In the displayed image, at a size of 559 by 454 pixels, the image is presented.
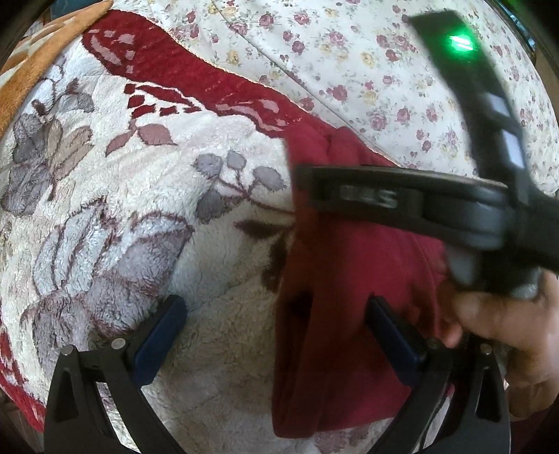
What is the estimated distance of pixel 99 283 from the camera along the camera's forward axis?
0.09 metres

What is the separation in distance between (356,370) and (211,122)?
22.7cm

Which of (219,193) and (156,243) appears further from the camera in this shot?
(219,193)

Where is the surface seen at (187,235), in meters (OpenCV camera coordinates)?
(-0.054, 0.001, 0.122)

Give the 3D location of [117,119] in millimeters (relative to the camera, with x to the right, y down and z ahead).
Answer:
(-177, -129, 165)

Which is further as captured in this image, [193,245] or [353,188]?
[193,245]

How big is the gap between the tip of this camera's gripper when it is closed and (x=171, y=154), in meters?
0.13

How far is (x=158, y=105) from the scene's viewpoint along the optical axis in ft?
0.63

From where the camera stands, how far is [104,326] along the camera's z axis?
0.244ft

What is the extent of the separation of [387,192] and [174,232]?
11.1 centimetres

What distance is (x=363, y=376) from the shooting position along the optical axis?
86 mm

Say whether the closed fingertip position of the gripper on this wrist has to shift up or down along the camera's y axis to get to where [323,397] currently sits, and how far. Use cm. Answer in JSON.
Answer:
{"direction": "down", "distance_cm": 4.4}

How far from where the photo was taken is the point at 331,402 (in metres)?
0.08

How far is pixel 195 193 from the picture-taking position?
0.429 feet

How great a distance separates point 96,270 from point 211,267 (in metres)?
0.07

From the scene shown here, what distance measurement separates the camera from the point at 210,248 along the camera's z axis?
0.12m

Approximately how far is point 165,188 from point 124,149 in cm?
8.8

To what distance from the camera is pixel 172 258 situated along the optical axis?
0.11 metres

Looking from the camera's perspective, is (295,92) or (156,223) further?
(295,92)

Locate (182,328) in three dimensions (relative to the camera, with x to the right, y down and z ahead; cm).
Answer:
(-5.0, 5.0, 9.9)

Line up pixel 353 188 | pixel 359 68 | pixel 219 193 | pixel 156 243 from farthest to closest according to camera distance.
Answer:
pixel 359 68 → pixel 219 193 → pixel 156 243 → pixel 353 188

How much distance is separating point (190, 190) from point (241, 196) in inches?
1.48

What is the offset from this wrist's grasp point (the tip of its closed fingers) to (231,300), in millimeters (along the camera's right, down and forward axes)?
(-25, 2, -15)

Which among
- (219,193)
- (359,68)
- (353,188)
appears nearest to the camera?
(353,188)

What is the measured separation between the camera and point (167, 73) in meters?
0.20

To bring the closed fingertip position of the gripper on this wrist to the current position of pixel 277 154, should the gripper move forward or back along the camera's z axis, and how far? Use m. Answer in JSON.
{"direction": "forward", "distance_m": 0.058}

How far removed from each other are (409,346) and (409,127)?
1.141 ft
